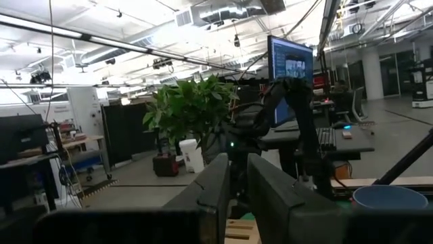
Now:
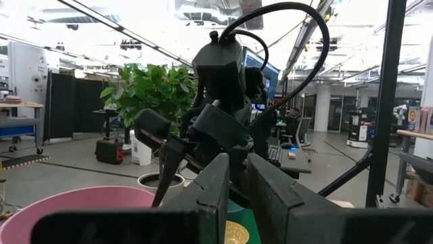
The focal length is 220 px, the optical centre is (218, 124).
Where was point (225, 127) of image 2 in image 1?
moved
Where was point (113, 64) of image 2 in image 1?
[151, 85]
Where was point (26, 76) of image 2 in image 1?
[86, 115]
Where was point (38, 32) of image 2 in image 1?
[85, 74]
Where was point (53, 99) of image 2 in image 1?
[109, 129]
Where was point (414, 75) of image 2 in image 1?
out of view
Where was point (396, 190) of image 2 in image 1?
out of view
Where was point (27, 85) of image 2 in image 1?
[88, 122]
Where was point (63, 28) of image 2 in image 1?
[103, 65]
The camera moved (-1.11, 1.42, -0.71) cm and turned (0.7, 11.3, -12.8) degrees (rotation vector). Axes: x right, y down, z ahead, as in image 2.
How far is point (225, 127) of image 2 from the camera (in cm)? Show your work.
Same point in image 1: it moved, so can't triangulate
Depth ≈ 24.0 cm
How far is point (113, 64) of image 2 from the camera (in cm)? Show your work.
Same point in image 1: (151, 85)
Lens distortion: small
Corrected for the turn = (151, 85) rotated by (-0.7, -11.3, 12.8) degrees = (112, 65)
Shift in x = 112 − 113 = -1 px, too small to triangulate
Depth ≈ 511.1 cm
